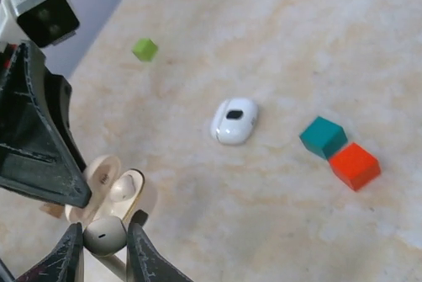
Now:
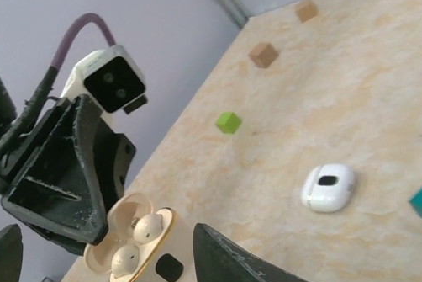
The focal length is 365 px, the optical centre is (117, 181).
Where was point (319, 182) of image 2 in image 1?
[227, 115]
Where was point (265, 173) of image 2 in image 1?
[179, 105]
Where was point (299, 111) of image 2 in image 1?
[213, 41]
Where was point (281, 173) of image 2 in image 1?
[193, 105]
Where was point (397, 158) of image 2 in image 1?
[293, 93]
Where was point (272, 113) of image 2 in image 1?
[187, 41]
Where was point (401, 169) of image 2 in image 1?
[296, 104]
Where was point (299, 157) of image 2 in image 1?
[211, 89]
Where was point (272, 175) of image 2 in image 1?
[186, 107]
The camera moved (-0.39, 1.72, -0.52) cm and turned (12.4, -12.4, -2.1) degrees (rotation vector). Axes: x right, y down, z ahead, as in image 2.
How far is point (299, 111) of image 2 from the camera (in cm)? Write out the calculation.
In image 1: (213, 41)
Lens distortion: small
With the camera's turn undone = (213, 41) rotated by (-12.4, 12.4, 2.1) degrees = (300, 123)
Parallax in y = 123 - 111 = 12 px
Pixels from centre = 123 - 181 = -58 px
Depth = (focal length × move down - pixels from centre × move ahead) / parallax = (365 × 1.72 - (-58) × (-0.52)) / 12 = (627.8 - 30.16) / 12 = 597.64 / 12 = 49.8 cm
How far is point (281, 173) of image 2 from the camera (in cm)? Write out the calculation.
In image 1: (193, 105)
Lens distortion: small
With the camera's turn undone = (193, 105) rotated by (-12.4, 12.4, 2.1) degrees = (280, 187)
Parallax in y = 187 - 173 = 14 px
Pixels from centre = 187 - 181 = 6 px
Depth = (focal length × move down - pixels from centre × move ahead) / parallax = (365 × 1.72 - 6 × (-0.52)) / 14 = (627.8 - (-3.12)) / 14 = 630.92 / 14 = 45.1 cm
